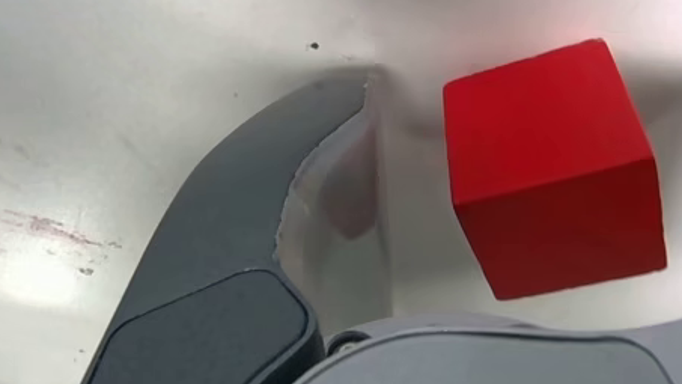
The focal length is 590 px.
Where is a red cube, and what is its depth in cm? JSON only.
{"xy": [553, 176], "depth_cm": 11.2}
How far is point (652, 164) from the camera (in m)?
0.11
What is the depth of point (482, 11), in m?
0.13
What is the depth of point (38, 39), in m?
0.14
